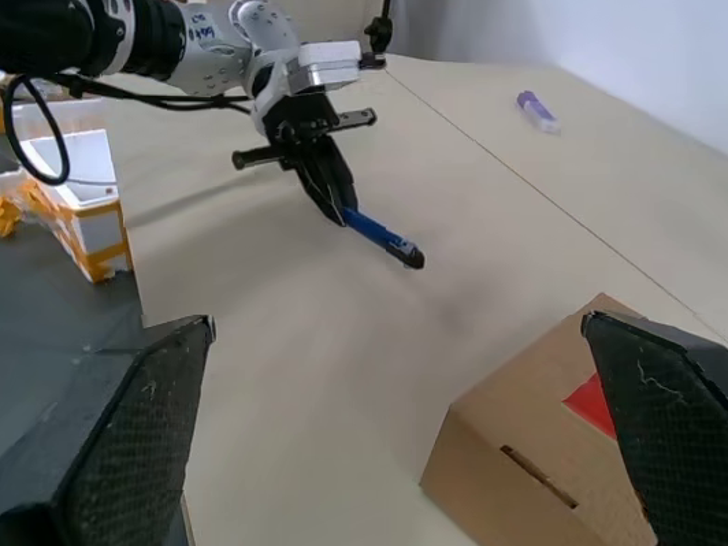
Is pixel 115,175 less than 30 centimeters from the camera? Return JSON. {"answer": false}
Tell me the distance between pixel 708,397 and pixel 179,197. Report lengths in centimetres. Return JSON. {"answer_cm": 43.3}
Find the distance between pixel 585,520 and the camera. Report lengths in centimetres. Return JSON. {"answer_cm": 18.7}
Is pixel 323,315 nearer the camera than pixel 2,60, or is it the reverse? Return JSON. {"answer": "pixel 2,60"}
